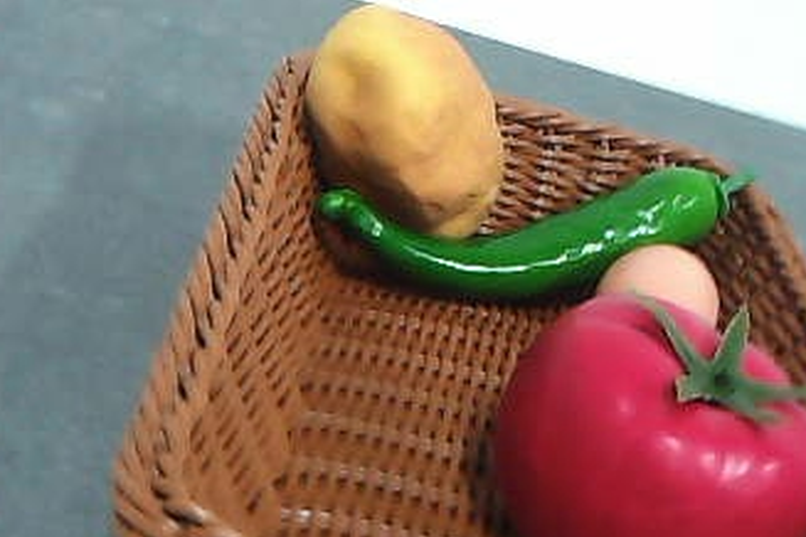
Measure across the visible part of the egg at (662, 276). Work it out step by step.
Real size ≈ 3.7 cm
Edges: (615, 262), (719, 293)
Size in the image = √((719 - 615)² + (293 - 262)²) = 109 px
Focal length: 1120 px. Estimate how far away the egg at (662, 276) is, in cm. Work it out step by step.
Depth = focal length · real size / size in the image = 1120 · 3.7 / 109 = 38.0 cm
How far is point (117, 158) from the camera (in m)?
0.437
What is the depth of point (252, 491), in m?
0.279
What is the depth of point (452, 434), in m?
0.340
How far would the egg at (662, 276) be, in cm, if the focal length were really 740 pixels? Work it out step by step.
Depth = focal length · real size / size in the image = 740 · 3.7 / 109 = 25.1 cm
